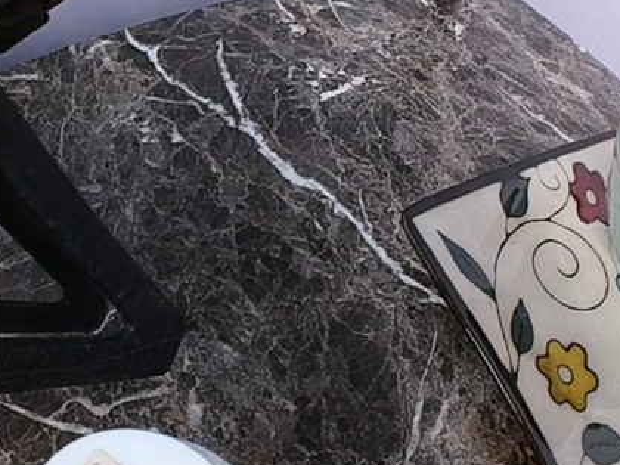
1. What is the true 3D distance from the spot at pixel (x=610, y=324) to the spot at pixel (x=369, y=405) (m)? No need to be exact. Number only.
0.13
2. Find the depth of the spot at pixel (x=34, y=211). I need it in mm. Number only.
86
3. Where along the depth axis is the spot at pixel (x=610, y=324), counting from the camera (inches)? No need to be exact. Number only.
9
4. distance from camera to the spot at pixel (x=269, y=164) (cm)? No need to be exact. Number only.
26
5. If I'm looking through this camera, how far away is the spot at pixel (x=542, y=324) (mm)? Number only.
214
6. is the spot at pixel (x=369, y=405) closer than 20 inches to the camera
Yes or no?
yes
